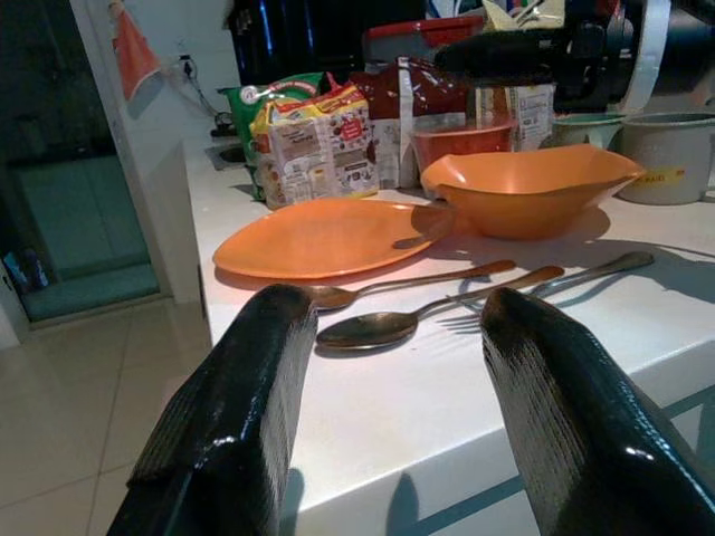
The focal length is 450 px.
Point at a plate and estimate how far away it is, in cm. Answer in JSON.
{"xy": [316, 239], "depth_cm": 49.0}
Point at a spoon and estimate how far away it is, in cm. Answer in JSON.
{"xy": [375, 329], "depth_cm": 29.2}
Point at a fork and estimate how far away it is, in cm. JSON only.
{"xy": [637, 259], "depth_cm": 35.3}
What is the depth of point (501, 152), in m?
0.54
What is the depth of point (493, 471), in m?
0.23
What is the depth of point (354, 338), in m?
0.28
